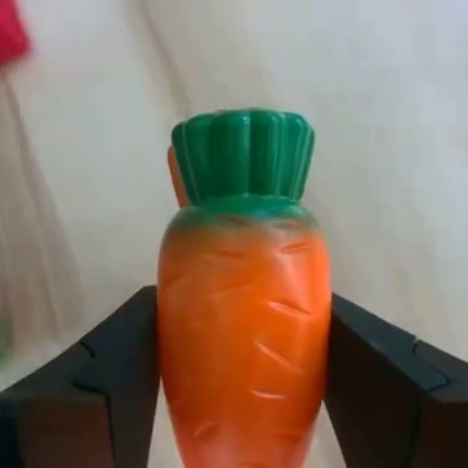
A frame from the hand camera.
the carrot at column 242, row 268 alignment move from the tool axis: Left by 0 centimeters / up by 2 centimeters
